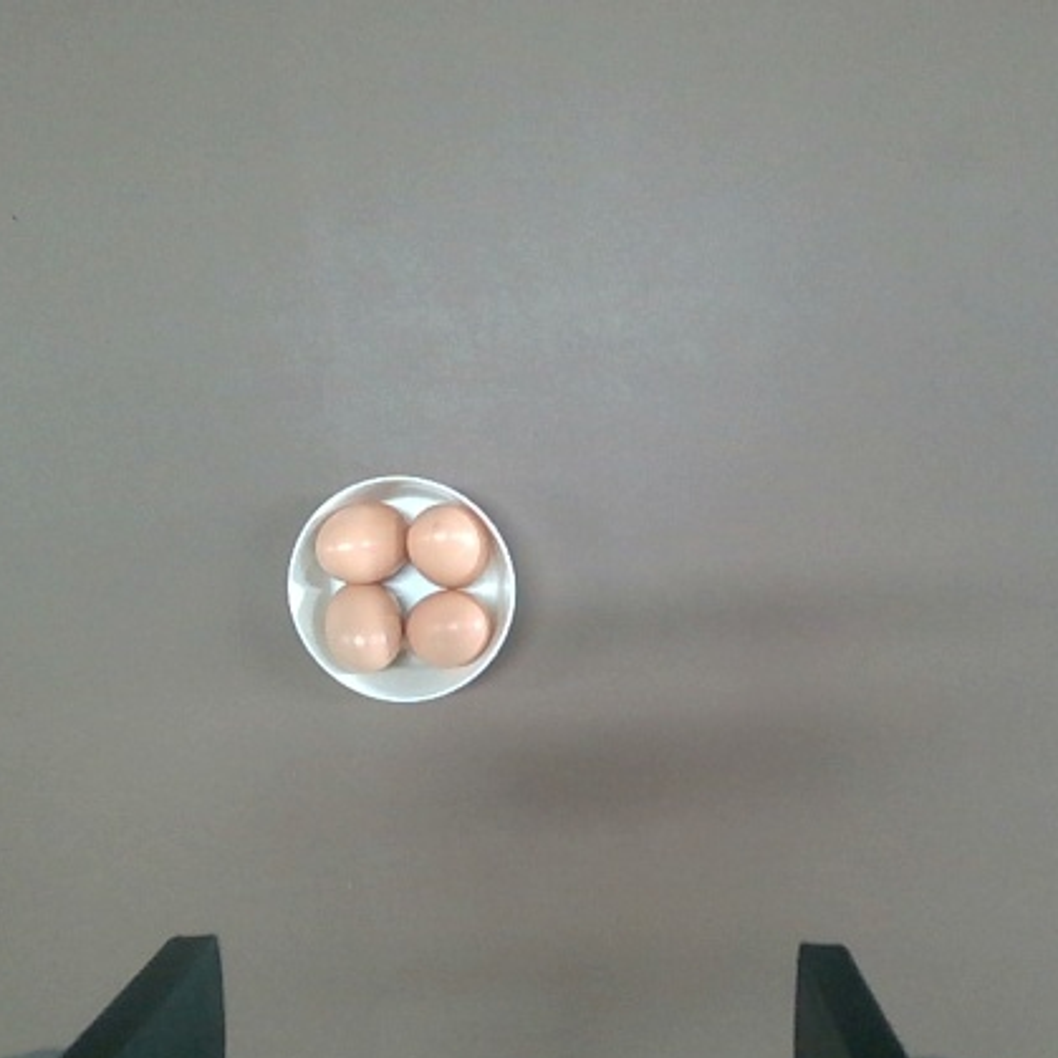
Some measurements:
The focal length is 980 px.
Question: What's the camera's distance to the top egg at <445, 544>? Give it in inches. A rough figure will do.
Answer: 20 in.

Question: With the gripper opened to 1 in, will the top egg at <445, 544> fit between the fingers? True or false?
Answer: False.

